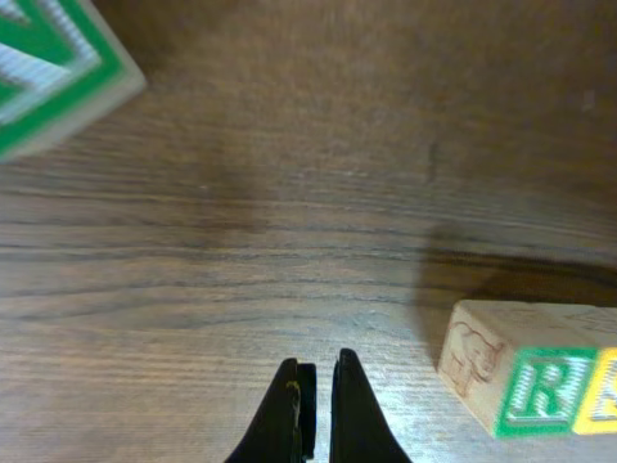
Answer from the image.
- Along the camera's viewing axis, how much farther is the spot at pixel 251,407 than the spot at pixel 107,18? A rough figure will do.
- The additional distance from the camera to the spot at pixel 251,407, beyond the spot at pixel 107,18, is 0.04 metres.
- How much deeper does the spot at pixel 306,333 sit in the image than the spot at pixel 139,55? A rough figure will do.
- The depth gap between the spot at pixel 139,55 and the farther spot at pixel 306,333 is 0.03 metres.
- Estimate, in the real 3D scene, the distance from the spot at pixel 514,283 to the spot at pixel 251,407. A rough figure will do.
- The straight-line distance between the spot at pixel 514,283 and the spot at pixel 251,407 is 0.10 metres.
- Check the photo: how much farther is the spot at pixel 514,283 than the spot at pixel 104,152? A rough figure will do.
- Relative to the spot at pixel 104,152, the spot at pixel 514,283 is further back by 0.04 metres.
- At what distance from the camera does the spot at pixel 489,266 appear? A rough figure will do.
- Looking through the camera, the spot at pixel 489,266 is about 0.14 metres away.
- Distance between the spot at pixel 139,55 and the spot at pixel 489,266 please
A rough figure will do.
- Between the spot at pixel 139,55 and the spot at pixel 489,266, the distance is 0.12 metres.
